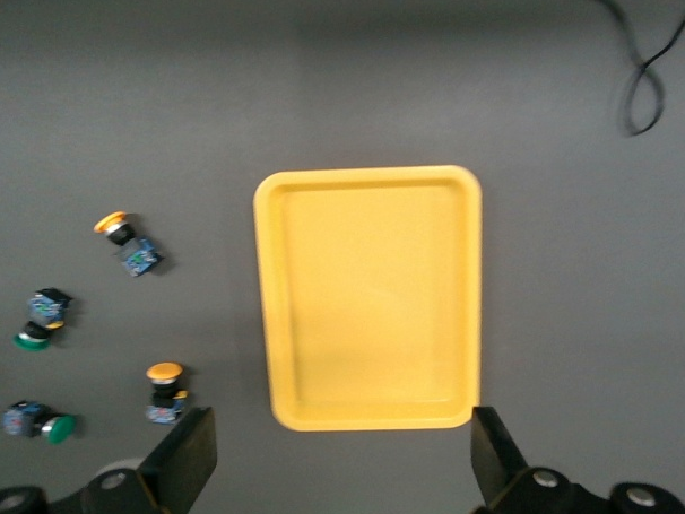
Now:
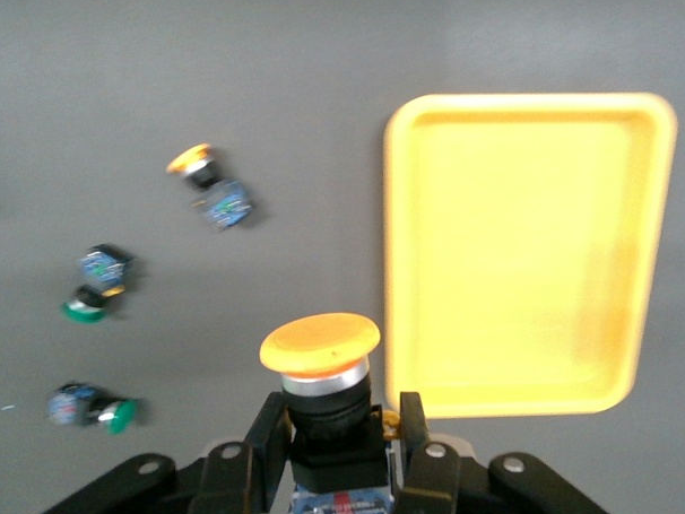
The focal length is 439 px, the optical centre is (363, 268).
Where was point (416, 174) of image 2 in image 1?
[286, 230]
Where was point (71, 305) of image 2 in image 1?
[22, 336]
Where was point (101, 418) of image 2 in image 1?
[43, 430]
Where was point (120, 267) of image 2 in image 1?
[58, 306]
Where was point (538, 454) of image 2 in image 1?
[415, 467]
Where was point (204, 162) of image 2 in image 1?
[118, 225]
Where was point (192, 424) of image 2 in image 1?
[120, 436]
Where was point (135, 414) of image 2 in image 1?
[72, 427]
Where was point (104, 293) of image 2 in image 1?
[47, 326]
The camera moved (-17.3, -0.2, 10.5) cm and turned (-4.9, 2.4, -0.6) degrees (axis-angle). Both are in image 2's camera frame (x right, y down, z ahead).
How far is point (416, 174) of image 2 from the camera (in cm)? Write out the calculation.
In image 1: (286, 230)
Lens distortion: small
Without the rotation = (286, 230) rotated by (4.9, -2.4, 0.6) degrees = (267, 190)
Shift in x = 267 - 416 = -149 px
Pixels from centre = 267 - 363 = -96 px
Depth = (focal length * move right - pixels from centre * move ahead) / shift = (439 * (-17.3) - (-96) * 10.5) / (-149) = (-7594.7 - (-1008)) / (-149) = -6586.7 / (-149) = 44.2 cm
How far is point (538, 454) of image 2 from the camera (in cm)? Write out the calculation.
In image 1: (415, 467)
Lens distortion: small
Without the rotation = (415, 467) rotated by (4.9, -2.4, 0.6) degrees = (393, 423)
Shift in x = 393 - 538 = -145 px
Pixels from centre = 393 - 363 = 30 px
Depth = (focal length * move right - pixels from centre * move ahead) / shift = (439 * (-17.3) - 30 * 10.5) / (-145) = (-7594.7 - 315) / (-145) = -7909.7 / (-145) = 54.5 cm
